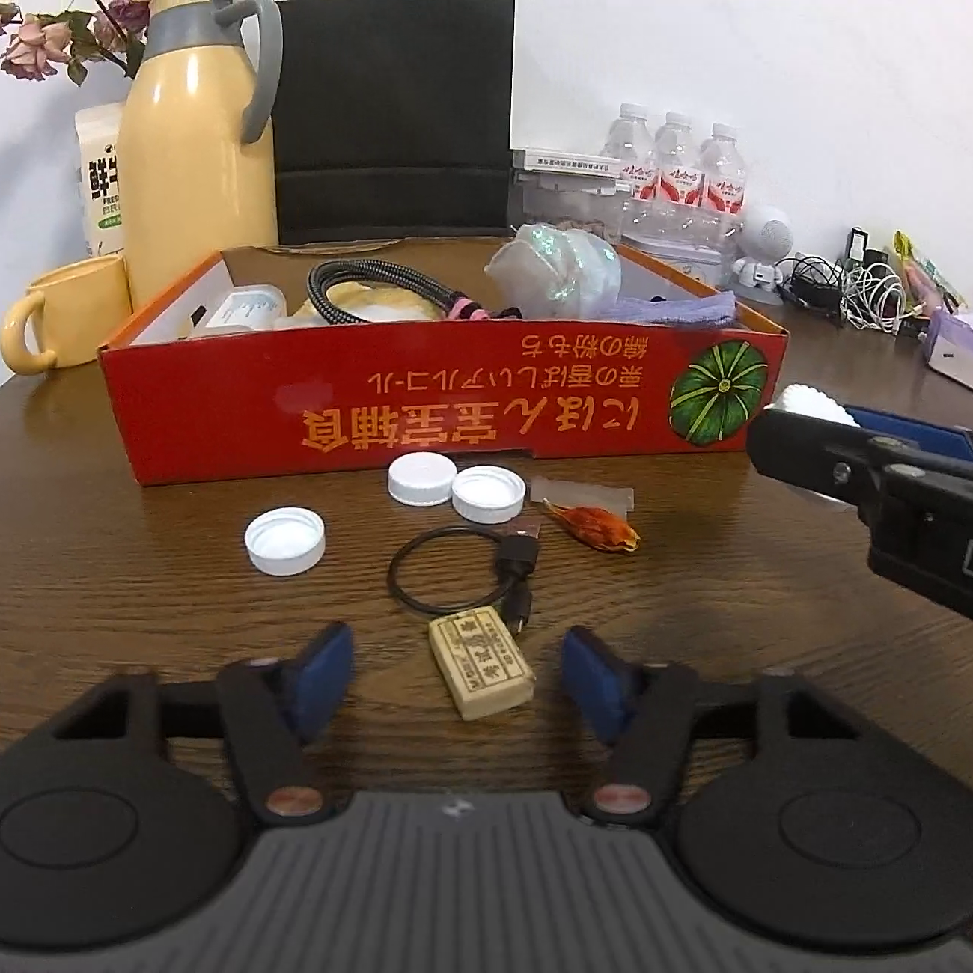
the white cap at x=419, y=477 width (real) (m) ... 0.027
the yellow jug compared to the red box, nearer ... red box
